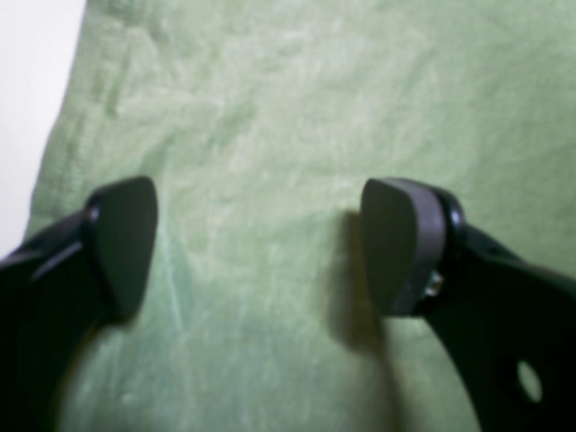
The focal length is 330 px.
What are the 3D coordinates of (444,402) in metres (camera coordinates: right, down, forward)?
(0.058, 0.070, 0.125)

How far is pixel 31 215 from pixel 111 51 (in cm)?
6.8

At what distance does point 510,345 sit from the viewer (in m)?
0.065

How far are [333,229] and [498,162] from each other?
8.4 centimetres

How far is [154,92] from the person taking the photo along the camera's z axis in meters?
0.126

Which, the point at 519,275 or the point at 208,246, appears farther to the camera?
the point at 208,246

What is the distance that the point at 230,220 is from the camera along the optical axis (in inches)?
4.91

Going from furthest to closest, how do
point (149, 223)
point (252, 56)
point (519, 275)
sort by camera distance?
point (252, 56), point (149, 223), point (519, 275)

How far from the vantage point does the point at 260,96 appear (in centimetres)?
13.6

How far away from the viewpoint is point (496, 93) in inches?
6.23

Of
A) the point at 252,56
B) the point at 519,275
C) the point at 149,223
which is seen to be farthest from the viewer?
the point at 252,56

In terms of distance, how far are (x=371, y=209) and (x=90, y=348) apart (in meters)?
0.103

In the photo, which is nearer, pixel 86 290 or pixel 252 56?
pixel 86 290

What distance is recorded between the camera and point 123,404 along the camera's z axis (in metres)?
0.104

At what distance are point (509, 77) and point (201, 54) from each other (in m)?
0.142

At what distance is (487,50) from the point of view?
0.161 m

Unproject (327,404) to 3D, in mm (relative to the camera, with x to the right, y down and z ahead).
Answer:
(14, 68, 117)

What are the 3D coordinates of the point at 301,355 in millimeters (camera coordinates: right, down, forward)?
(5, 51, 118)

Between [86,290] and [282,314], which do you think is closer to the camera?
[86,290]

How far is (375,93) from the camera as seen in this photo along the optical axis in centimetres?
14.6

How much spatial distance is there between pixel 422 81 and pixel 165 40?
11.3cm

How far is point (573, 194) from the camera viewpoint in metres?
0.155

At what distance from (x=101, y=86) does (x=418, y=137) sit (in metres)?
0.131
